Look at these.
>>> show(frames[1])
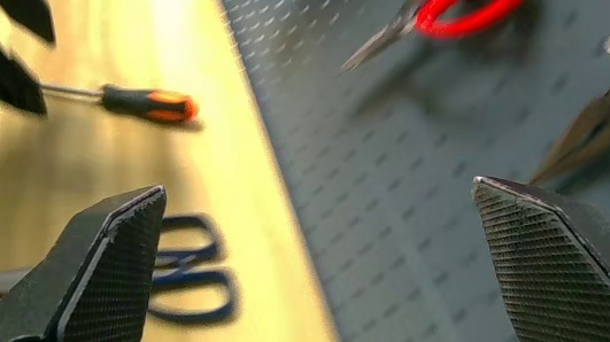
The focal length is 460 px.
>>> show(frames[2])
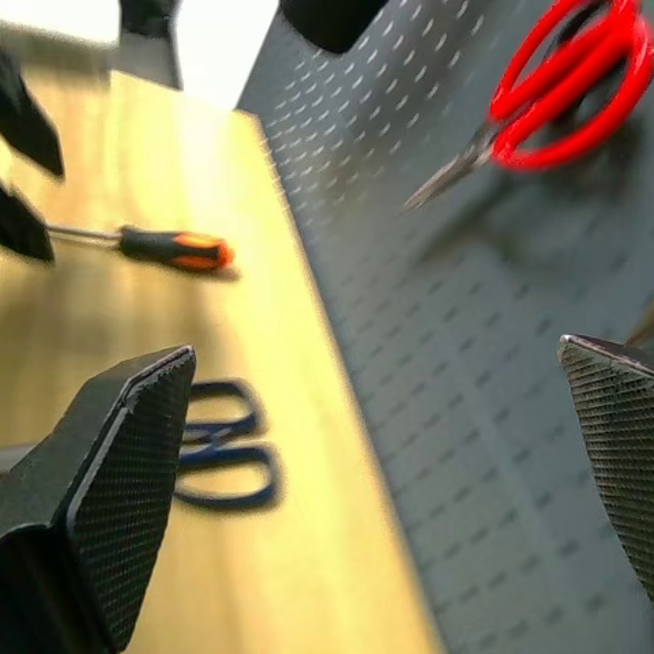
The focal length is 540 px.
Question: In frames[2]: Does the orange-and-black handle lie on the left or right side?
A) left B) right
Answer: A

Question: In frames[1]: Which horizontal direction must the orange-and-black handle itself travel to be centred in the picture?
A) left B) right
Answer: B

